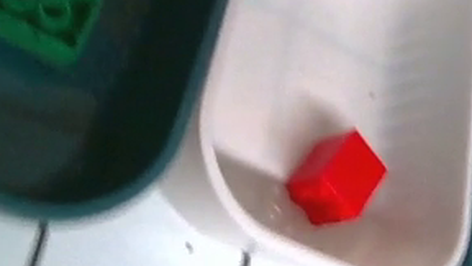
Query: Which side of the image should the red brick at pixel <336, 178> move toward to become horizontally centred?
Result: Left.
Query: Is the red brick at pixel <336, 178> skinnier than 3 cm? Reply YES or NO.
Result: NO.
